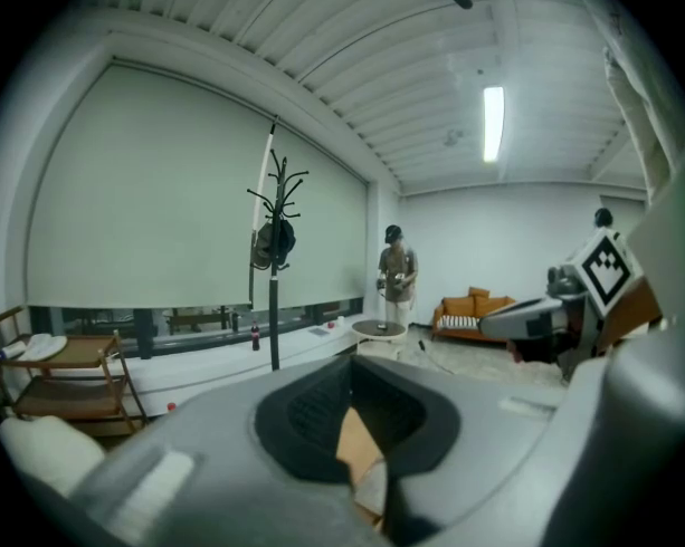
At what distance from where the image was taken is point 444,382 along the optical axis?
64mm

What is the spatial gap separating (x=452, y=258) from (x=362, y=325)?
1.980m

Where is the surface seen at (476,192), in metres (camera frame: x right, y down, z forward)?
(2.259, -1.356, 2.227)

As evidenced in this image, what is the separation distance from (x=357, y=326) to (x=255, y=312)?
1000 mm

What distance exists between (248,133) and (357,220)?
64.46 inches

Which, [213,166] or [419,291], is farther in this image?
[419,291]

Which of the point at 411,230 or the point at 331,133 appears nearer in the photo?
the point at 331,133

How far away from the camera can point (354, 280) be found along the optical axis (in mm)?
2301

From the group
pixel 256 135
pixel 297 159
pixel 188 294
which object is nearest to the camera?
pixel 188 294

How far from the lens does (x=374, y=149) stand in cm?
204.1

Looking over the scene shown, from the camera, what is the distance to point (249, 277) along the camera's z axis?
3.997ft

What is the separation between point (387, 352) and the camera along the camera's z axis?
162.3cm

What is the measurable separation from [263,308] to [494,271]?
3.175 metres

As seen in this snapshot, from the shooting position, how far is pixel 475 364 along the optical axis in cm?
145.1

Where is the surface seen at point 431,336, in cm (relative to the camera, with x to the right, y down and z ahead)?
(134.9, 96.1, 230.1)

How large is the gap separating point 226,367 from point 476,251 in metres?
3.395

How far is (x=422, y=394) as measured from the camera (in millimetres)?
59

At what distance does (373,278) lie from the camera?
243.7cm

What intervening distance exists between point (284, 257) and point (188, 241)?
0.687 metres

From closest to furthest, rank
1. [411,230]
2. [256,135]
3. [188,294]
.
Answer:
[188,294], [256,135], [411,230]

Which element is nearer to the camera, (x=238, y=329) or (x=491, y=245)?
(x=238, y=329)

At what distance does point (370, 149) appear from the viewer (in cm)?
200.9

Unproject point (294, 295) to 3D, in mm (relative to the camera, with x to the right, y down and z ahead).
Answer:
(-454, 207, 1556)
